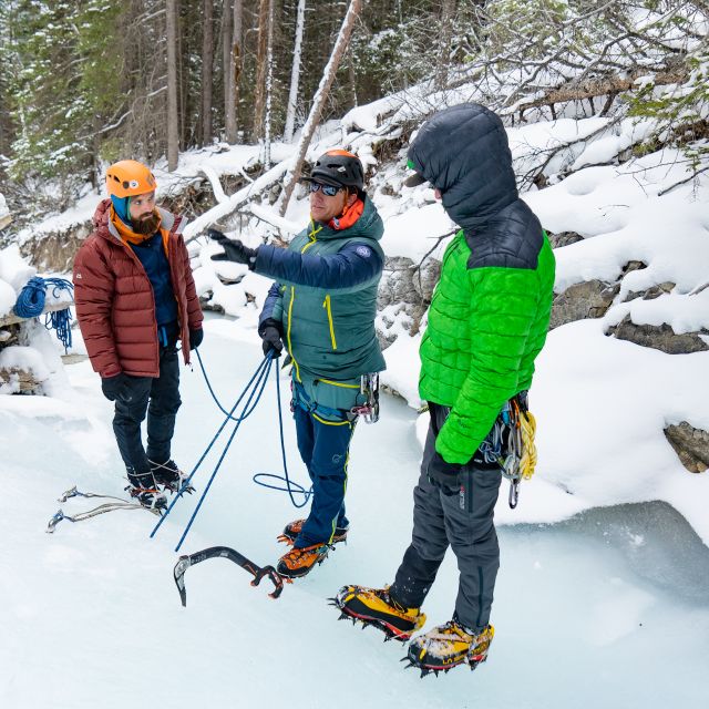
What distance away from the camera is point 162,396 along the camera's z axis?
341 cm

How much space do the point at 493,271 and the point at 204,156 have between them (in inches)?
758

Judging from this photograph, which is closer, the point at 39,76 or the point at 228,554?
the point at 228,554

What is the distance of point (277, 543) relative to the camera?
323cm

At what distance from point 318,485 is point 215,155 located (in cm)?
1631

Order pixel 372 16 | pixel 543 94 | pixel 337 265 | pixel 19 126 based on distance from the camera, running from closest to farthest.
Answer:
pixel 337 265 < pixel 543 94 < pixel 372 16 < pixel 19 126

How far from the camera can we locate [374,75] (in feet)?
58.7

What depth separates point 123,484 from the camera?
3609 mm

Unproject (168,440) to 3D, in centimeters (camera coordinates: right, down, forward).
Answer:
(-119, 55, 354)

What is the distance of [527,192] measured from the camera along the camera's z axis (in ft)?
21.5

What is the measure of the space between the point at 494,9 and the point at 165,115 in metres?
15.4

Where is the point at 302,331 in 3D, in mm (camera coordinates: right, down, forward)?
(-252, -111, 2701)

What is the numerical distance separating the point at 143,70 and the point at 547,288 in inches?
838

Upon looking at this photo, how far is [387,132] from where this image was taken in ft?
38.0

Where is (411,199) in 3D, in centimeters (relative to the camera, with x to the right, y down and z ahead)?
(94, -255, 909)

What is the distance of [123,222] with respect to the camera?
9.59 ft

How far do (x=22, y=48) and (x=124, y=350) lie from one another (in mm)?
23615

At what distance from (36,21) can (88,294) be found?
23.4 metres

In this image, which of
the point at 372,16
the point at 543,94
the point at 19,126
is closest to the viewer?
the point at 543,94

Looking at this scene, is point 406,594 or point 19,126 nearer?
point 406,594

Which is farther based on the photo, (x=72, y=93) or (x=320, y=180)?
(x=72, y=93)

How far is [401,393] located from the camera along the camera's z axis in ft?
19.3

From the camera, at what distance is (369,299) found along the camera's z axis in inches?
106
